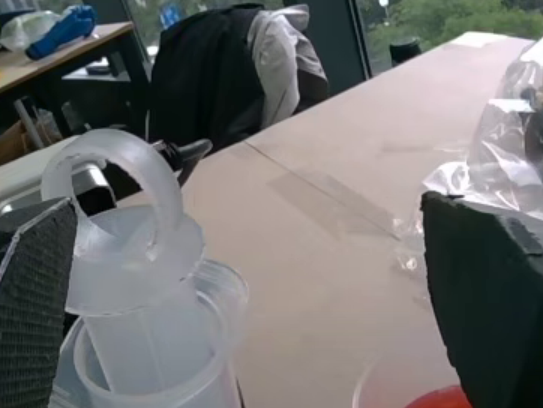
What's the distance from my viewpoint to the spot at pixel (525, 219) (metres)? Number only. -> 0.086
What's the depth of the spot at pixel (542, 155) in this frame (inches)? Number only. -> 18.9
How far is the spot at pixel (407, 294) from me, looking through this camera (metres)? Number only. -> 0.457
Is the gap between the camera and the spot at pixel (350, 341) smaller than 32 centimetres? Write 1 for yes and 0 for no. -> 0
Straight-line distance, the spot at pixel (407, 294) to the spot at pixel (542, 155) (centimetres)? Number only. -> 14.8
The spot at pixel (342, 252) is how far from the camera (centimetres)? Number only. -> 52.2
